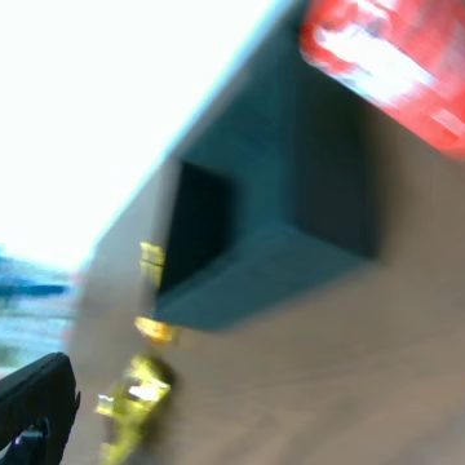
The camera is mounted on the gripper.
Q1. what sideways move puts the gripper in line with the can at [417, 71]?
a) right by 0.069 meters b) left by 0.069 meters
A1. a)

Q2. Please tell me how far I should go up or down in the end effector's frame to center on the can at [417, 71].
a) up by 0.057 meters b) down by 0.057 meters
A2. a)

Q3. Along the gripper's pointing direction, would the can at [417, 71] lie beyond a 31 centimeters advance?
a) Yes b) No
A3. b)

